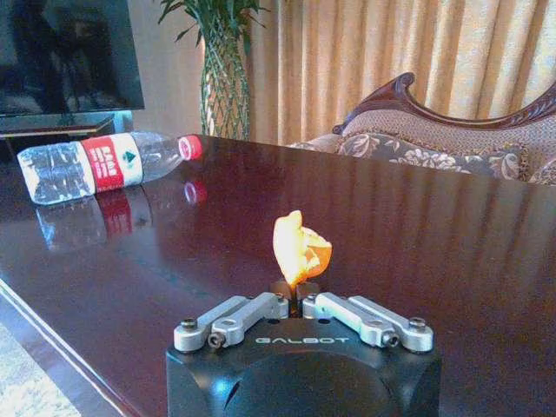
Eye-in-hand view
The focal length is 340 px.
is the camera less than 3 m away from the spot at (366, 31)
Yep
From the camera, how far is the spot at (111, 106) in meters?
About 2.14 m
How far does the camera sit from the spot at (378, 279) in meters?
About 0.24 m
